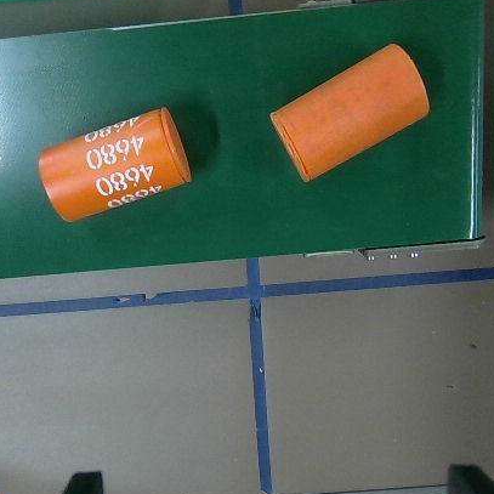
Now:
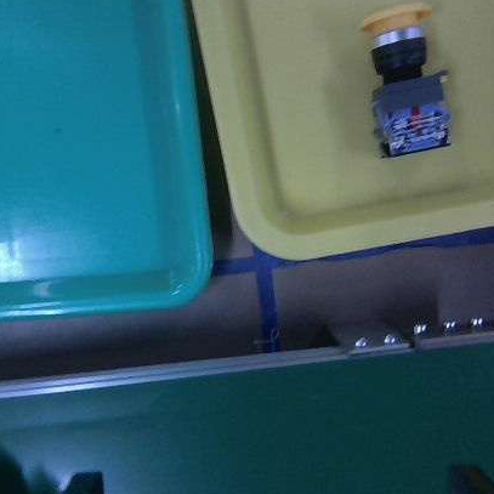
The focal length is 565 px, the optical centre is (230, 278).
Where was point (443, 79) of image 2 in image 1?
out of view
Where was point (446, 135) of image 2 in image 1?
out of view
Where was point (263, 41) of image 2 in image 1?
out of view
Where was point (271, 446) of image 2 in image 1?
[231, 89]
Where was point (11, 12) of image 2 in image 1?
out of view
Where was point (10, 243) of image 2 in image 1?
out of view
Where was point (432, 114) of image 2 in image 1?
out of view
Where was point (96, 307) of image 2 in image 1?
out of view
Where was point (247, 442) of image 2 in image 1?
[210, 85]
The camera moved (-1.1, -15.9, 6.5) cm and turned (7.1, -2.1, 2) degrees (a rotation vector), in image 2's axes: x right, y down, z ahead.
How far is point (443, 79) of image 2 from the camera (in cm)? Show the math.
Same point in image 1: out of view, so can't triangulate
Depth ≈ 31.3 cm
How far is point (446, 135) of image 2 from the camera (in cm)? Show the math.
Same point in image 1: out of view, so can't triangulate
Depth ≈ 30.2 cm
